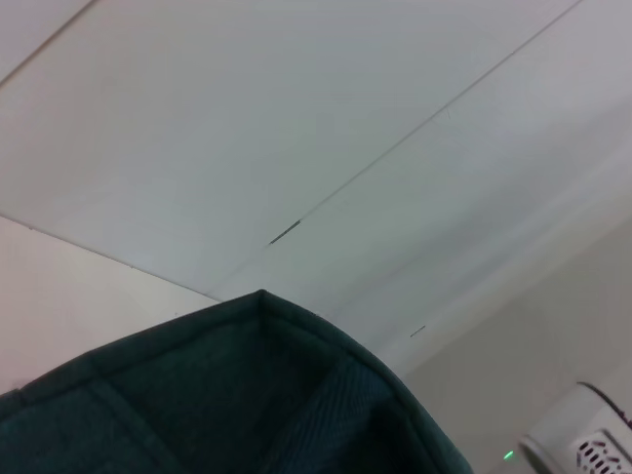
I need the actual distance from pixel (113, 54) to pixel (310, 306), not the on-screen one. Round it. 58 cm
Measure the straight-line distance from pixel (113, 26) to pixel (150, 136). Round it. 11 cm
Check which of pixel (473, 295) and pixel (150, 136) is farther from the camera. Pixel (473, 295)
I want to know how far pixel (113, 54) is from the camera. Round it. 41 cm
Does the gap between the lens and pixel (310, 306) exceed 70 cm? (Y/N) Y
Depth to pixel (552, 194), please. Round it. 110 cm
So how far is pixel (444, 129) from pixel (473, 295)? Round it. 75 cm
